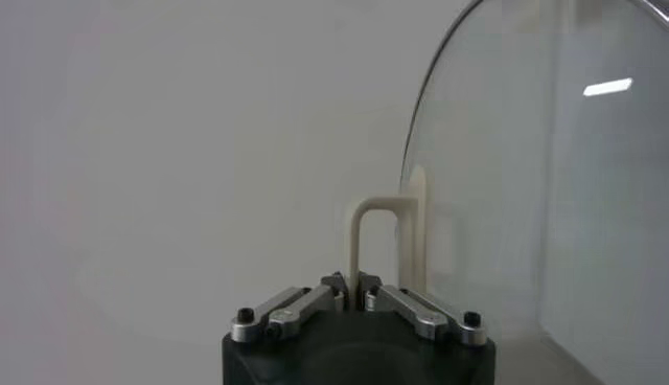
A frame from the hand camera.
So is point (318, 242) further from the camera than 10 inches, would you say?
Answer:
yes
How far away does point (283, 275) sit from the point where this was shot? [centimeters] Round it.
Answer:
62
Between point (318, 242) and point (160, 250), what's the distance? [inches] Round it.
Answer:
11
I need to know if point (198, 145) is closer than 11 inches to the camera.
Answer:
no
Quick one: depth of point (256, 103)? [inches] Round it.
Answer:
24
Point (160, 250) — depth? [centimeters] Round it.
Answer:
63
